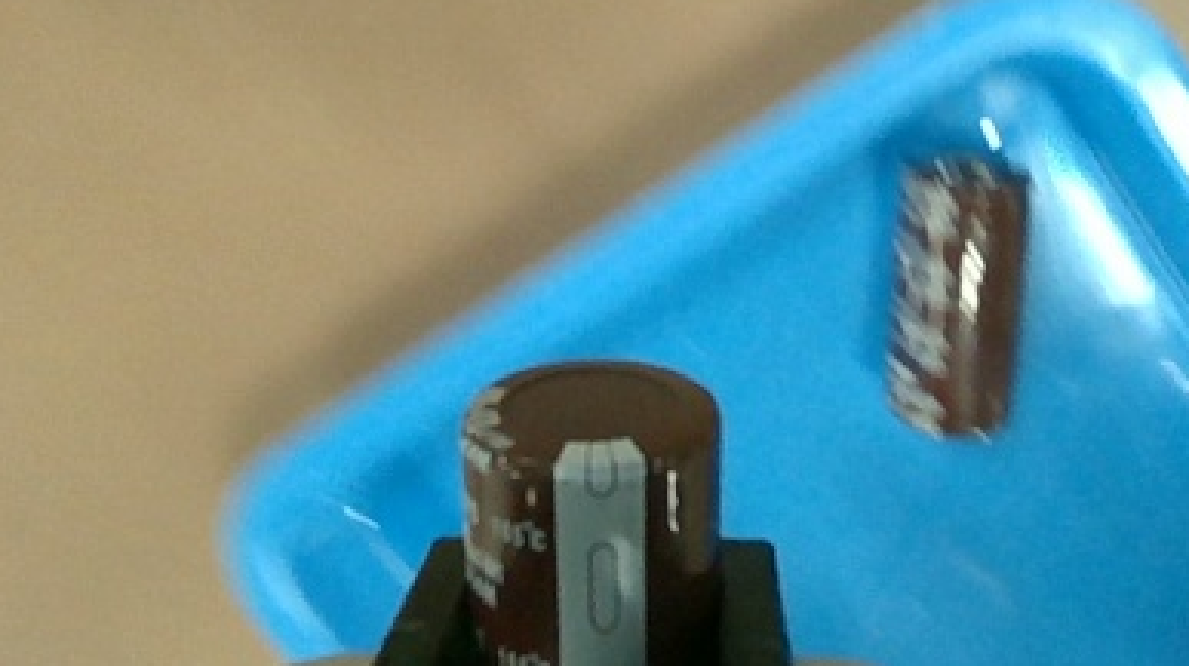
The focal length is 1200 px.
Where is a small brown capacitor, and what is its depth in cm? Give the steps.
Position in the image: (960, 225)
Endpoints: (949, 434), (964, 159)
Size in the image = √((964 - 949)² + (434 - 159)²) = 275 px
Actual size ≈ 6.4 cm
Depth = focal length · actual size / size in the image = 1200 · 6.4 / 275 = 27.9 cm
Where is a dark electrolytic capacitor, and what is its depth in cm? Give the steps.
Position in the image: (591, 455)
Endpoints: (471, 593), (717, 593)
Size in the image = 717 - 471 = 246 px
Actual size ≈ 2.7 cm
Depth = focal length · actual size / size in the image = 1200 · 2.7 / 246 = 13.2 cm
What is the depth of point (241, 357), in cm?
32.1
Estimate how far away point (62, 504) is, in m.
0.338
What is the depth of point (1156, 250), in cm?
28.7
